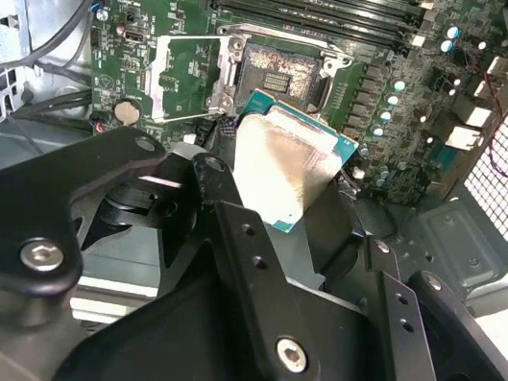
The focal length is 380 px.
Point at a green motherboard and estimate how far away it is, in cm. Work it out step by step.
Pixel: (373, 46)
Opposite edges: (94, 82), (472, 82)
Apparent span = 472 − 94 = 378 px
True span ≈ 29.5 cm
Distance from the camera = focal length × true span / apparent span = 380 × 29.5 / 378 = 29.7 cm
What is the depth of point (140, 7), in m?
0.269
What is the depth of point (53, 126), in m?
0.340
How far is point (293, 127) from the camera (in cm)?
13.8
